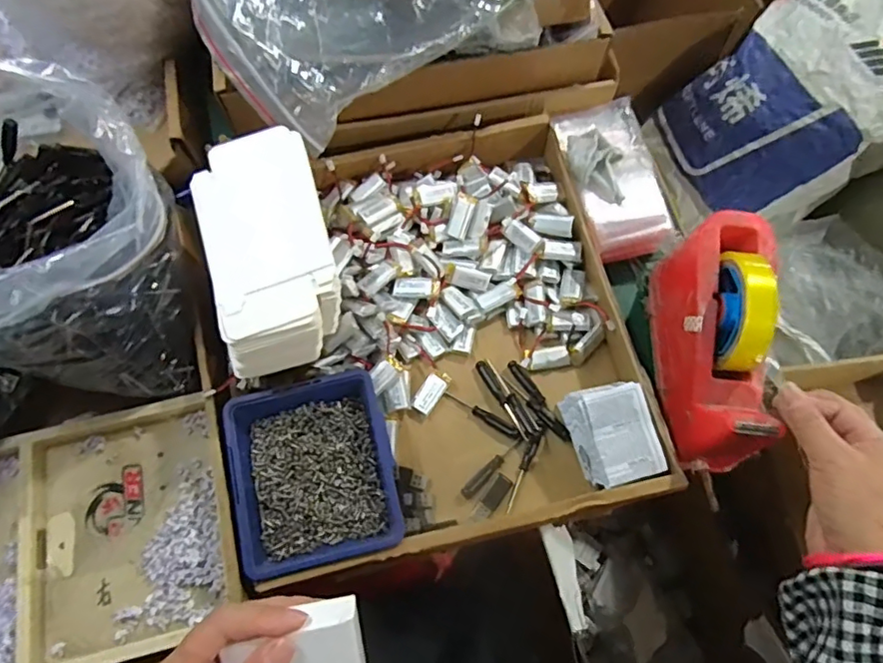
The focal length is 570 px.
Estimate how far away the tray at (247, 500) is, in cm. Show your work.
Opposite edges: (293, 385), (333, 563)
Actual size parallel to the image plane ≈ 14.9 cm
Apparent size = √((333 - 293)² + (563 - 385)²) = 182 px
Distance = focal length · actual size / apparent size = 570 · 14.9 / 182 = 46.7 cm
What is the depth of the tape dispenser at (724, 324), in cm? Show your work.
Opposite edges: (713, 212), (722, 472)
Actual size parallel to the image plane ≈ 21.5 cm
Apparent size = √((722 - 713)² + (472 - 212)²) = 260 px
Distance = focal length · actual size / apparent size = 570 · 21.5 / 260 = 47.1 cm
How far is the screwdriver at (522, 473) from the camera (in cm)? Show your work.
Opposite edges: (541, 434), (506, 511)
Actual size parallel to the image plane ≈ 7.4 cm
Apparent size = √((541 - 506)² + (511 - 434)²) = 85 px
Distance = focal length · actual size / apparent size = 570 · 7.4 / 85 = 49.6 cm
